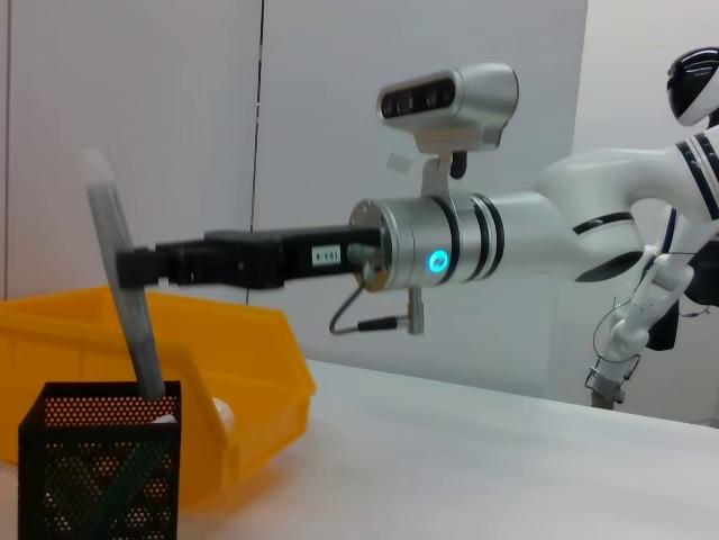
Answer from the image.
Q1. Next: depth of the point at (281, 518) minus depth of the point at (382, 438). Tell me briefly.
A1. That's about -16.4 cm.

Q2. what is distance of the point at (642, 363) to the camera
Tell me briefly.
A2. Estimated at 251.5 cm.

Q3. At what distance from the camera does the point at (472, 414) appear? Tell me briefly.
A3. Maybe 72.7 cm.

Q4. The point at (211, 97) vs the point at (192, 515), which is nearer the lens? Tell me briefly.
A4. Looks like the point at (192, 515).

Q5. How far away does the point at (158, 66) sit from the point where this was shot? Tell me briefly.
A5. 74.3 cm or so.

